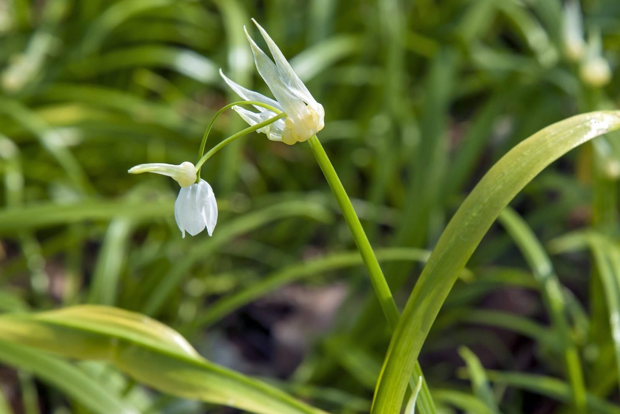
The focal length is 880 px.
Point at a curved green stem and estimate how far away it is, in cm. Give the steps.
Position in the image: (235, 138)
Edges: (196, 163), (285, 112)
Size in pixels = sqrt((285 - 196)^2 + (163 - 112)^2) = 103 px
True size ≈ 2.0 cm
Depth = focal length * true size / size in pixels = 880 * 2.0 / 103 = 17.1 cm
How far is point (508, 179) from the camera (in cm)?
18.9
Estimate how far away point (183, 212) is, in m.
0.180
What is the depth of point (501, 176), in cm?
18.9
